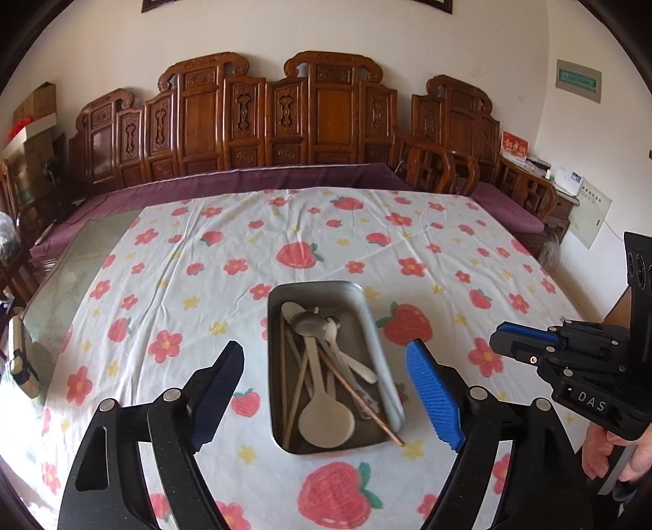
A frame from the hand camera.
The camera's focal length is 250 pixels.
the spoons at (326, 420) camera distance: 22.5 cm
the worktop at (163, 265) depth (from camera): 41.3 cm
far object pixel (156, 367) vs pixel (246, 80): Pixel (246, 80)
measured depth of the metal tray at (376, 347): 27.6 cm
